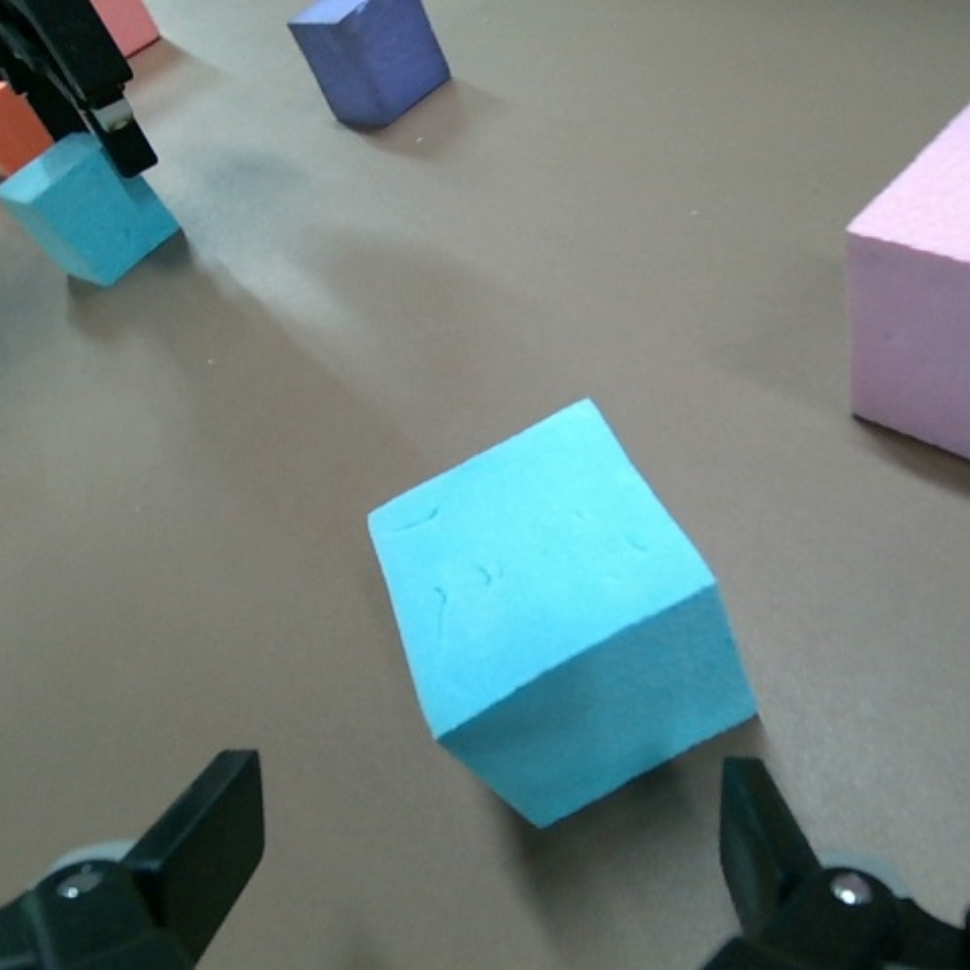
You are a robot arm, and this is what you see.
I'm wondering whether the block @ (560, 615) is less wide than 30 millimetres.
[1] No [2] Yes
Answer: 1
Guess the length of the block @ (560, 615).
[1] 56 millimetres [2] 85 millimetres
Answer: 2
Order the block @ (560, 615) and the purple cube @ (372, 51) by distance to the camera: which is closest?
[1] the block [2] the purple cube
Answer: 1
